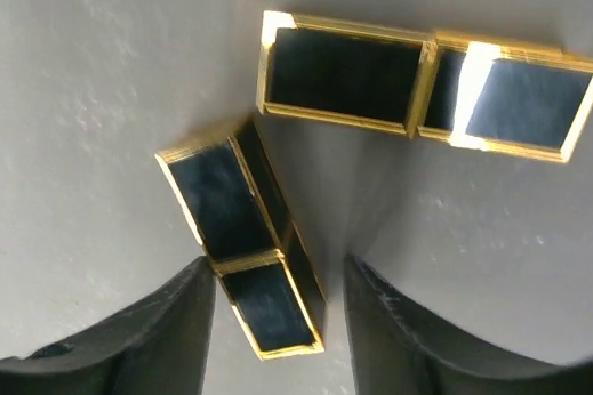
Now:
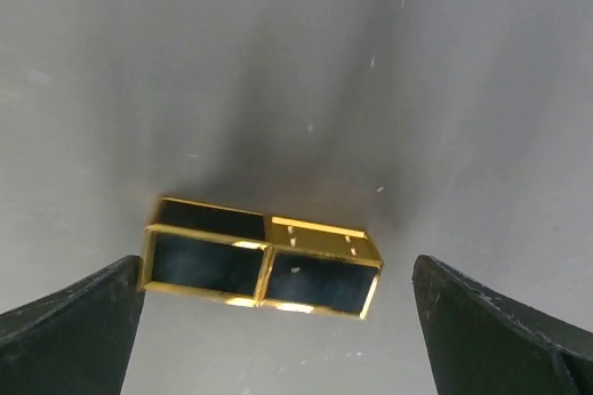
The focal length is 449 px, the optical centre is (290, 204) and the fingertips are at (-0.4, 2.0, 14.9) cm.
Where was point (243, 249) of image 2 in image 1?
[395, 46]
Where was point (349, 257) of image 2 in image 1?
[550, 57]
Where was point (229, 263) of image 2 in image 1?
[373, 70]
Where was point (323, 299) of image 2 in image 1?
[508, 129]
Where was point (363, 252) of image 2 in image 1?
[567, 55]
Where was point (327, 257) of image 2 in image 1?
[517, 57]
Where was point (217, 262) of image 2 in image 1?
[357, 69]
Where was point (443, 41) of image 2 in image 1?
out of view
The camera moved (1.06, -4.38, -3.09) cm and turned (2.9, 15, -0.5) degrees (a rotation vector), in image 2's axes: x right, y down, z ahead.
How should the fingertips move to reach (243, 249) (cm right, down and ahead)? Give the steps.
Match in image 1: (395, 46)
Lens distortion: small
With the camera's turn undone = (395, 46) rotated by (-2.9, -15, 0.5) degrees = (276, 75)
Disparity in y = 75 - 249 = -174 px
Pixels from centre = 75 - 204 = -129 px
Depth = (focal length × move down - pixels from centre × move ahead) / disparity = (449 × (-4.38) - (-129) × (-3.09)) / (-174) = (-1966.62 - 398.61) / (-174) = -2365.23 / (-174) = 13.6 cm
Right of the camera = (x - centre x) × depth / focal length = (243 - 290) × 13.6 / 449 = -1.4 cm
Down from the camera = (y - centre y) × depth / focal length = (249 - 204) × 13.6 / 449 = 1.4 cm
From the fingertips = (right, down, depth) - fingertips = (-1.4, 1.4, 13.6) - (-0.4, 2.0, 14.9) = (-1.0, -0.6, -1.3) cm
Would the fingertips close on that exact spot? maybe
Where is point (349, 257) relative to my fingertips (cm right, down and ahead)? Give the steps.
Match in image 1: (550, 57)
Lens distortion: small
With the camera's turn undone = (550, 57) rotated by (-2.9, -15, 0.5) degrees = (410, 97)
Disparity in y = 97 - 257 = -160 px
Pixels from centre = 97 - 204 = -107 px
Depth = (focal length × move down - pixels from centre × move ahead) / disparity = (449 × (-4.38) - (-107) × (-3.09)) / (-160) = (-1966.62 - 330.63) / (-160) = -2297.25 / (-160) = 14.4 cm
Right of the camera = (x - centre x) × depth / focal length = (349 - 290) × 14.4 / 449 = 1.9 cm
Down from the camera = (y - centre y) × depth / focal length = (257 - 204) × 14.4 / 449 = 1.7 cm
From the fingertips = (right, down, depth) - fingertips = (1.9, 1.7, 14.4) - (-0.4, 2.0, 14.9) = (2.3, -0.3, -0.5) cm
Would the fingertips close on that exact spot? maybe
